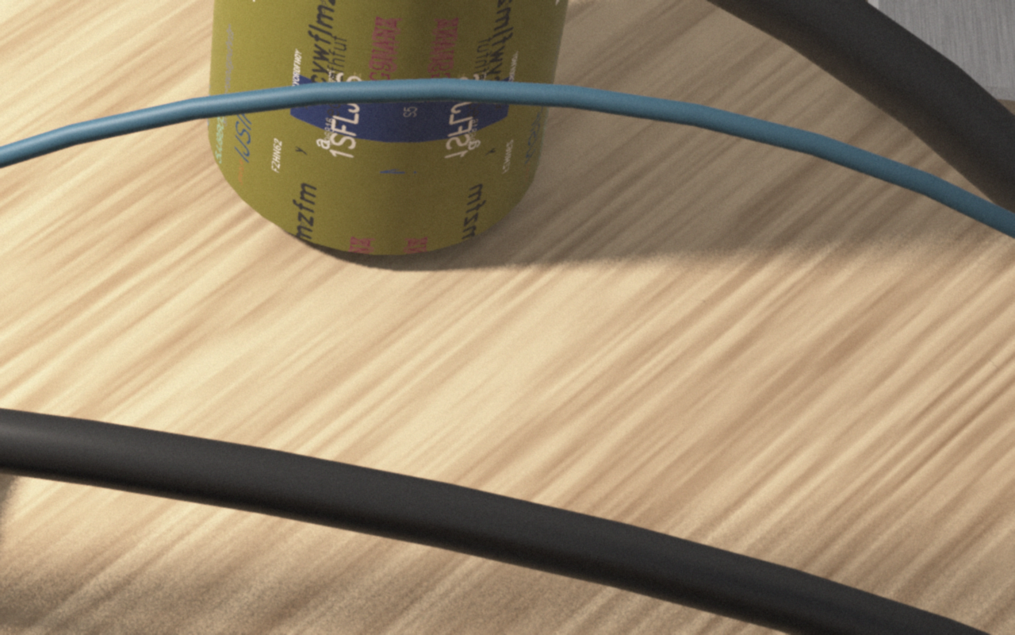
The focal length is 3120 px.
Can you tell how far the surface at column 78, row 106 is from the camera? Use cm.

71.1

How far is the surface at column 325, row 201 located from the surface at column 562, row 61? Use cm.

9.1

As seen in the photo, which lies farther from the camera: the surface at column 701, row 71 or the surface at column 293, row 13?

surface at column 701, row 71

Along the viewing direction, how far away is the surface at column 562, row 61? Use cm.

73.8

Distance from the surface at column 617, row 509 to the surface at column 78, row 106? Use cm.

16.0

